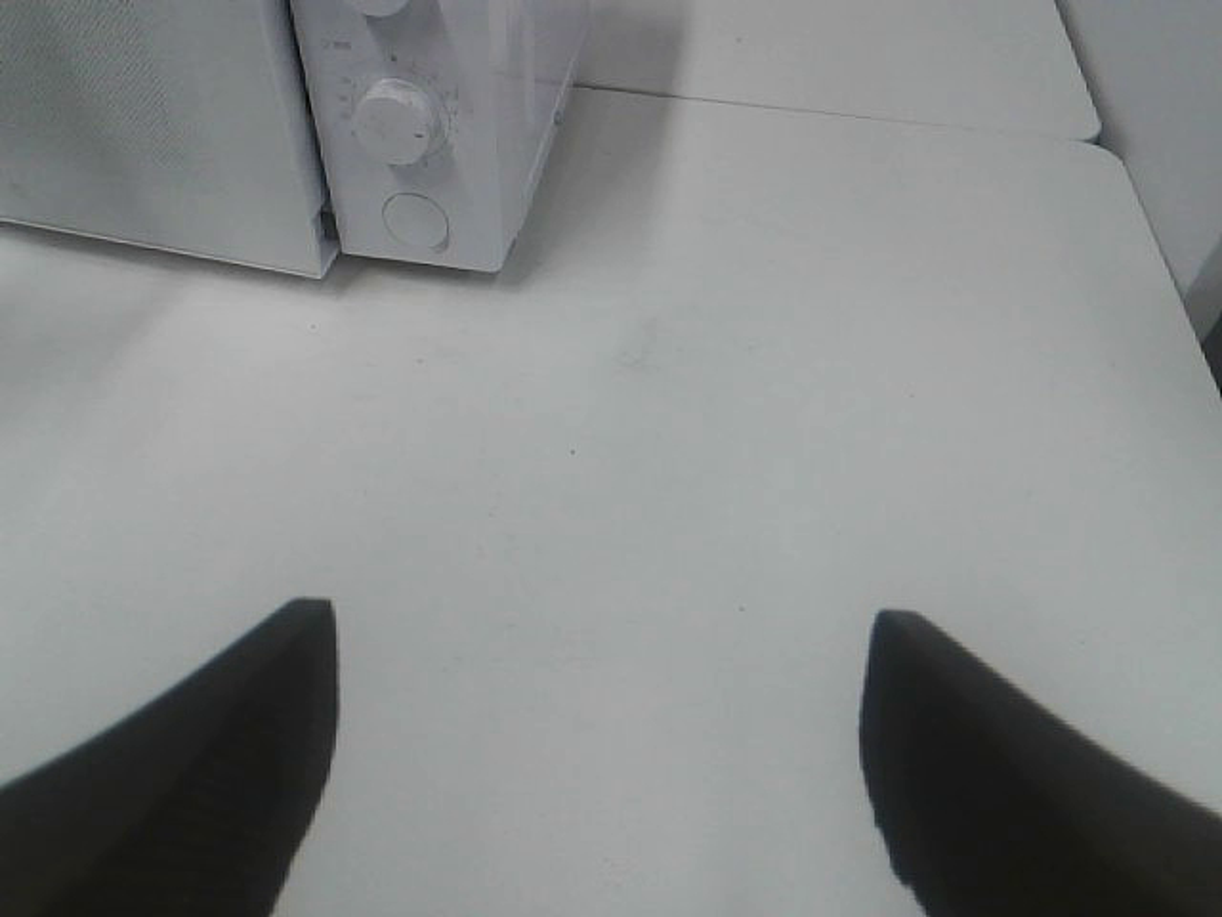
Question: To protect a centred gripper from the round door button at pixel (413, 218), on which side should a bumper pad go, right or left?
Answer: left

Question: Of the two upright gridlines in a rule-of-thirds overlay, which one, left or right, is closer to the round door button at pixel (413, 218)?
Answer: left

